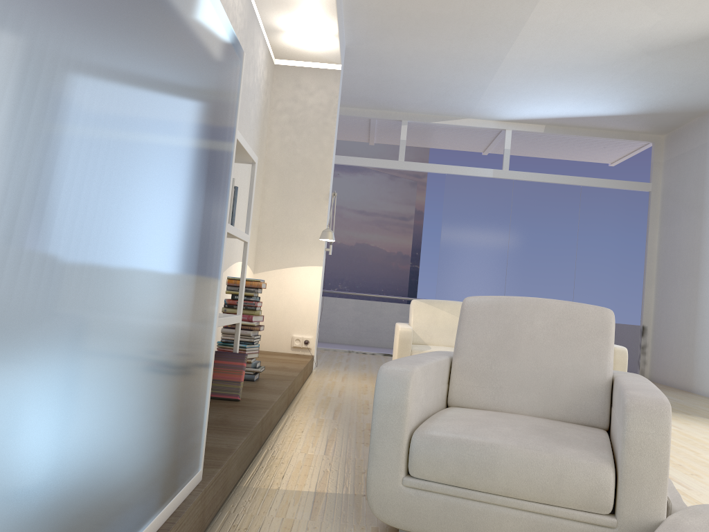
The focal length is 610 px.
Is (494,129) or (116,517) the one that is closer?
(116,517)

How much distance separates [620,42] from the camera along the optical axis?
20.2 feet

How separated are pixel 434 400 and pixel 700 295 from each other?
665 centimetres

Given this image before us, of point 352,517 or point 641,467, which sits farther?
point 352,517

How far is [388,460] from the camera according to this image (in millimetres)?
2057

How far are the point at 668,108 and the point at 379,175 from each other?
8208 mm

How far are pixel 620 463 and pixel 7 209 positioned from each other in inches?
68.5

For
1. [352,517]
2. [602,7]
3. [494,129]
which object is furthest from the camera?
[494,129]

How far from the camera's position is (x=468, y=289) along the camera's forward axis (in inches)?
353

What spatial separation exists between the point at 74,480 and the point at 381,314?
9072 mm

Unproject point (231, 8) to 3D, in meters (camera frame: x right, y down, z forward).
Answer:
(-0.90, -1.88, 4.50)

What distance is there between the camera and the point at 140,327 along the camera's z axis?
50.6 inches

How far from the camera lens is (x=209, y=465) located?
214 centimetres

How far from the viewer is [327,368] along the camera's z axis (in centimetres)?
667

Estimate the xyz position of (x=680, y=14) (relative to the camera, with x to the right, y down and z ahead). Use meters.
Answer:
(2.92, -2.25, 5.51)

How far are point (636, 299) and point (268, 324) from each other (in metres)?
5.61

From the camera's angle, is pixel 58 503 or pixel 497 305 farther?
pixel 497 305

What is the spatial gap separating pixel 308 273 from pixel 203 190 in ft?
15.5

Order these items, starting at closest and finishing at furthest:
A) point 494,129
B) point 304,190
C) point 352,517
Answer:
point 352,517, point 304,190, point 494,129

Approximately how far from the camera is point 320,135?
6467mm

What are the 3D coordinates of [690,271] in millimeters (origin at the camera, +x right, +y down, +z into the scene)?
(4355, 67, 7956)

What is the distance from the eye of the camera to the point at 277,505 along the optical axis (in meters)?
2.27

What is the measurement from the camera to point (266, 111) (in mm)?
6316
